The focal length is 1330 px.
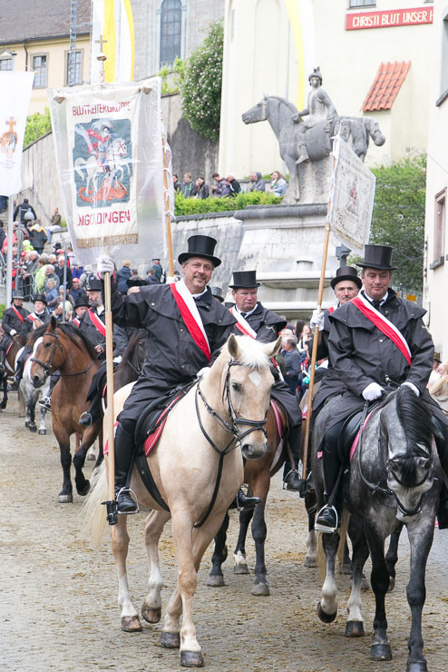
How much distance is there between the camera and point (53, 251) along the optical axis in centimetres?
4483

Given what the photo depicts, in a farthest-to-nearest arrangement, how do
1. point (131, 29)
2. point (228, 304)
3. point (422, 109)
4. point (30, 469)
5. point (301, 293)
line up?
point (422, 109), point (131, 29), point (301, 293), point (30, 469), point (228, 304)

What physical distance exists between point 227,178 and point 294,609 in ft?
135

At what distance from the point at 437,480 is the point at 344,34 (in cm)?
5108

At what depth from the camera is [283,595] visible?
34.7 ft

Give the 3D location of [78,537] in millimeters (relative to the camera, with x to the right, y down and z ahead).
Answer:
(-1454, 2007, 13328)

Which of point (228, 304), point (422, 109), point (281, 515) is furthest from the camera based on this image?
point (422, 109)

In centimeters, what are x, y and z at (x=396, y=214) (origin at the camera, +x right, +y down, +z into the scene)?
(566, -397, 4369)

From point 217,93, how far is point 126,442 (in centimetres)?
5600

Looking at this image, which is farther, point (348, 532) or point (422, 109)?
point (422, 109)

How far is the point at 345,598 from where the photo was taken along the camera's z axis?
34.3ft

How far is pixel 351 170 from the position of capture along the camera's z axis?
12657 mm

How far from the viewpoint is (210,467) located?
331 inches

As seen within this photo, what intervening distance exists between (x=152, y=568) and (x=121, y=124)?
11.7 ft

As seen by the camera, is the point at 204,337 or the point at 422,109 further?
the point at 422,109

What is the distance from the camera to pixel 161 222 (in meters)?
10.9

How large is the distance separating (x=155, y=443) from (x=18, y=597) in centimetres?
214

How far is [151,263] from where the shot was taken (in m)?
28.8

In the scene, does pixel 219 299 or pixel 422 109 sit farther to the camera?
pixel 422 109

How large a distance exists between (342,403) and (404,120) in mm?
47097

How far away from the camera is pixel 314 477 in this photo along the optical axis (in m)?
10.4

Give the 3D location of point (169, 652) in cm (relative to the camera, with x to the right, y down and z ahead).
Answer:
(-35, 202, 850)

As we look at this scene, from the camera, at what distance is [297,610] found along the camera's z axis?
993cm
